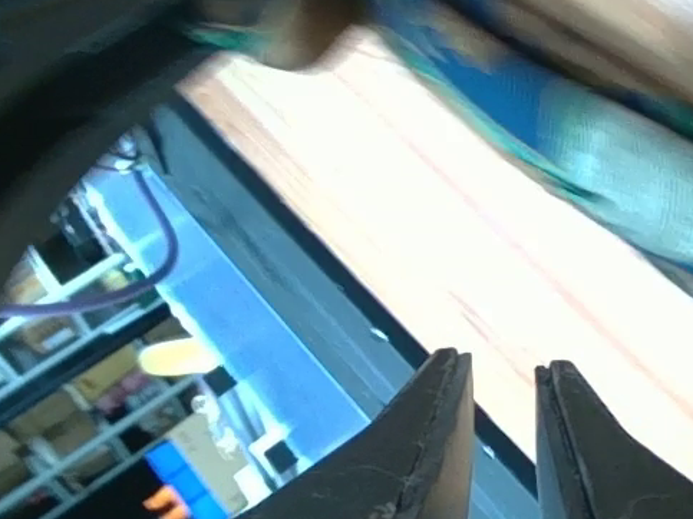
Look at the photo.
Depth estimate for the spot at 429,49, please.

19.3 cm

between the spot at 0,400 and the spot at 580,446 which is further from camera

the spot at 0,400

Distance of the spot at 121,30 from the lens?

19.7 cm

